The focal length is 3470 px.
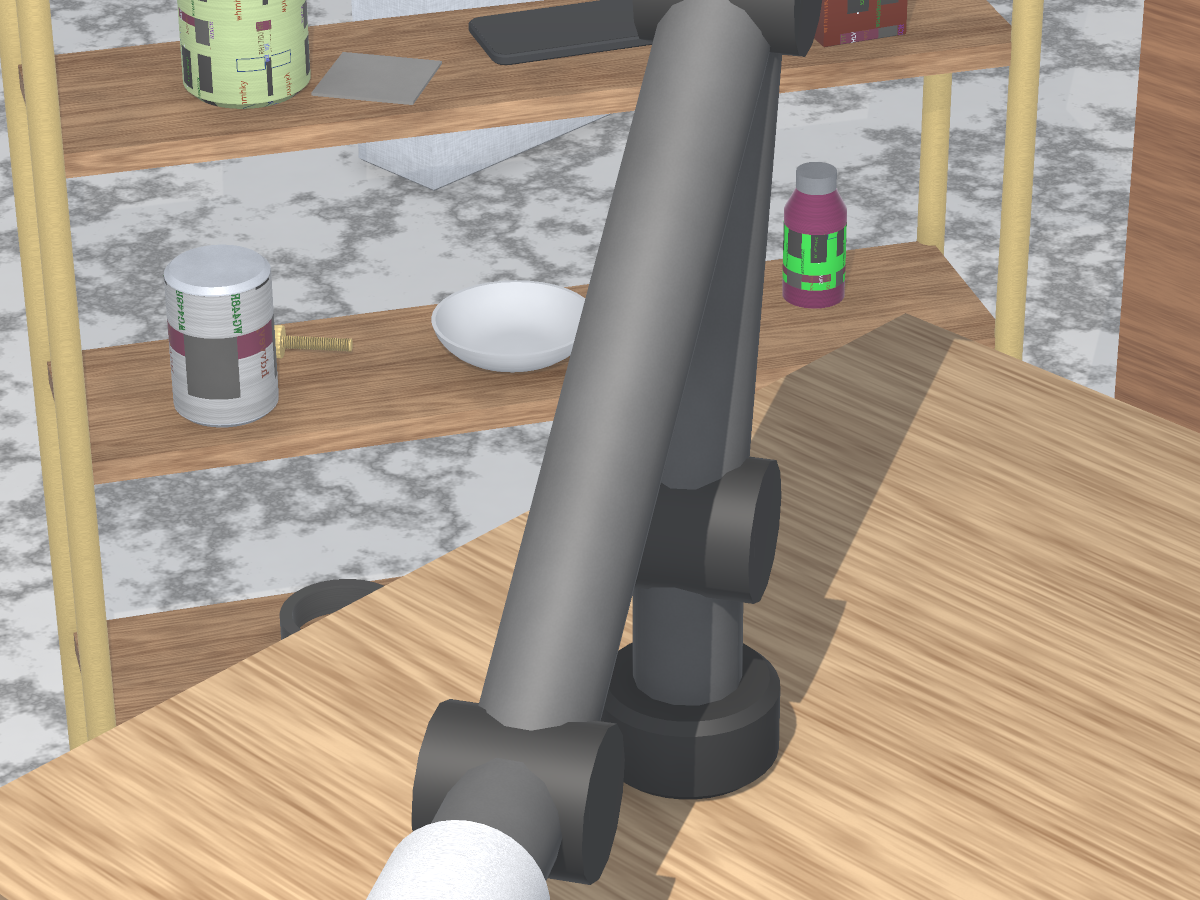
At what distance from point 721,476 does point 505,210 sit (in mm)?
2611

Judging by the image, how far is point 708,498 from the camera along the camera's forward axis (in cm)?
124.4

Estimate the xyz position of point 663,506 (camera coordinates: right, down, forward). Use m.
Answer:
(0.023, 0.020, 1.247)

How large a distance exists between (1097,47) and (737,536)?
10.111 feet

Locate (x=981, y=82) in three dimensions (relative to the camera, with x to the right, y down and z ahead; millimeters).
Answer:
(455, -438, 4137)

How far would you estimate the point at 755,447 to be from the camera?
1.526 meters

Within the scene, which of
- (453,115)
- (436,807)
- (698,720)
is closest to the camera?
(436,807)

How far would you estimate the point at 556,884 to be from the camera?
1250 millimetres

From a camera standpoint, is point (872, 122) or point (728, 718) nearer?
point (728, 718)

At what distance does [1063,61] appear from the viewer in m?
4.189

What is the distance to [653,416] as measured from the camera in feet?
3.823

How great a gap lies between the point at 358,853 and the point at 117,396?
1.243 meters

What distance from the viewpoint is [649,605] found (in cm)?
127.3

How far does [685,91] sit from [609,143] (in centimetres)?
281.2

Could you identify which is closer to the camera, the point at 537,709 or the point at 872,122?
the point at 537,709

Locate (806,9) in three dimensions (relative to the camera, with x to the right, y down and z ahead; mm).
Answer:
(72, -154, 1216)

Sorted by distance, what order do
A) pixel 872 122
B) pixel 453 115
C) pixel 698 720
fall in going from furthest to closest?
pixel 872 122
pixel 453 115
pixel 698 720

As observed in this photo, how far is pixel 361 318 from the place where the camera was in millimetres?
2571

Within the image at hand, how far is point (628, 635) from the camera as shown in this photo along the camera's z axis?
1.394m

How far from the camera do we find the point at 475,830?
1066mm

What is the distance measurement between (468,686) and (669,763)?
0.113 meters

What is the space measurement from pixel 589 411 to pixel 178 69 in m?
1.287

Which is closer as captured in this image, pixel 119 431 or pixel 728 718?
pixel 728 718
